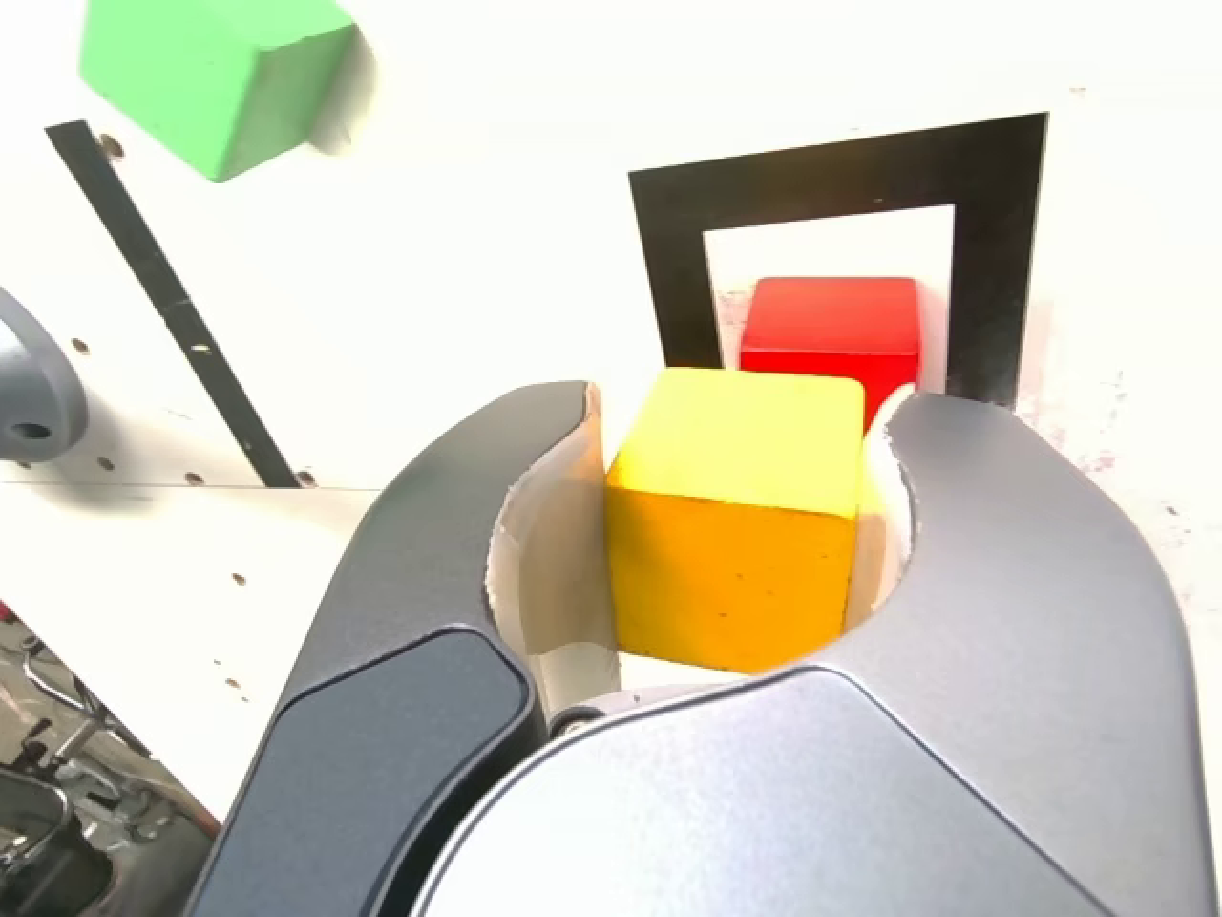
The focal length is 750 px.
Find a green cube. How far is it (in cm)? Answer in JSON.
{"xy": [222, 77], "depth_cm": 16.8}
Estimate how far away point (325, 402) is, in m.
0.28
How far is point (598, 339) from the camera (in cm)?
23.0
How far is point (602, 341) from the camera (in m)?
0.23
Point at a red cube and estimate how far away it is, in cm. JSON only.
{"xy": [812, 325], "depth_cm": 17.7}
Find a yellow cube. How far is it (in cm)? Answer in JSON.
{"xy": [732, 478], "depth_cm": 11.1}
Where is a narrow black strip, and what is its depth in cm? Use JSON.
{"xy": [73, 142], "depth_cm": 24.0}
